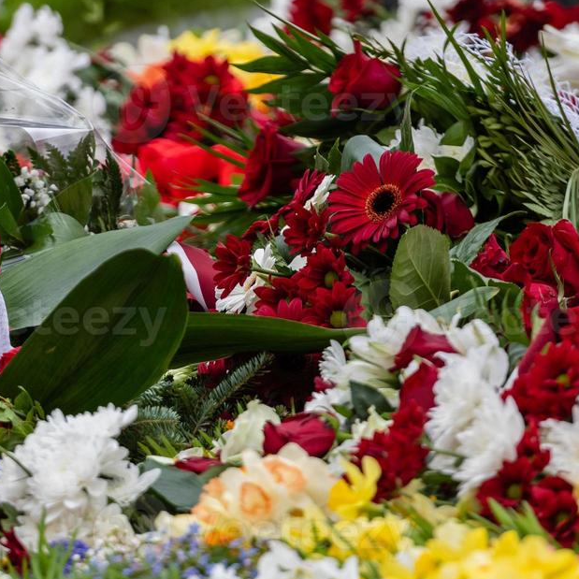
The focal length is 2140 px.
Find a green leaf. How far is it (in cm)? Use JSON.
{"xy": [105, 335], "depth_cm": 135.8}
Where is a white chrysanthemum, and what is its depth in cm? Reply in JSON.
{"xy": [73, 478], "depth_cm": 124.2}
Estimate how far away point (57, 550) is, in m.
1.233
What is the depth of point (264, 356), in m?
1.424
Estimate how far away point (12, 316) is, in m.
1.479
